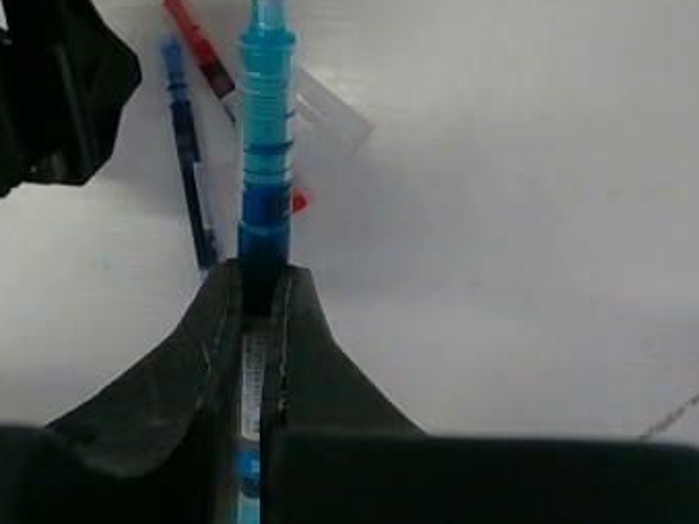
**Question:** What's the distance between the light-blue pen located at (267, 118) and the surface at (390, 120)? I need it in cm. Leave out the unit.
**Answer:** 20.8

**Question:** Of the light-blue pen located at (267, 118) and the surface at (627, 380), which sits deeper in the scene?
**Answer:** surface at (627, 380)

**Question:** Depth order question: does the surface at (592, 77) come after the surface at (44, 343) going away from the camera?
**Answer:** no

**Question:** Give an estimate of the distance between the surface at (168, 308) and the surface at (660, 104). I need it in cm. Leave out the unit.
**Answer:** 22.1

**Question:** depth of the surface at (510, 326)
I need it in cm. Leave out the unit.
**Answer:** 33.3

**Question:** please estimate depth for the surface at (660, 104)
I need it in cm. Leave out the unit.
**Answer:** 31.5

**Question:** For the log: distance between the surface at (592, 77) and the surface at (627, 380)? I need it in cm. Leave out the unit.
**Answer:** 11.9

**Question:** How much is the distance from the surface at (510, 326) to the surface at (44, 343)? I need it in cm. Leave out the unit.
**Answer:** 21.0

